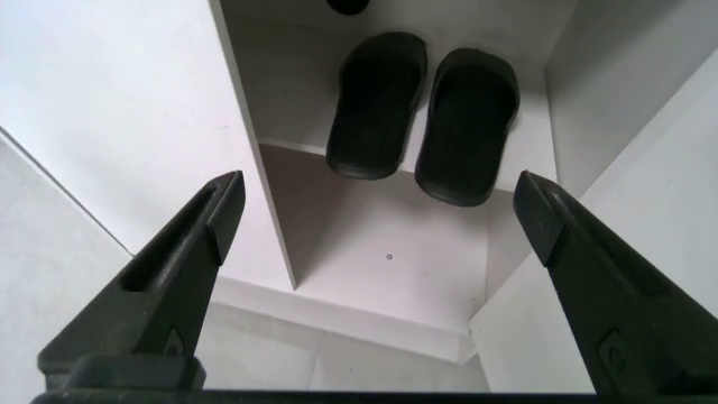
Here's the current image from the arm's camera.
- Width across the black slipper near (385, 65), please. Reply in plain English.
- 0.080 meters or so.
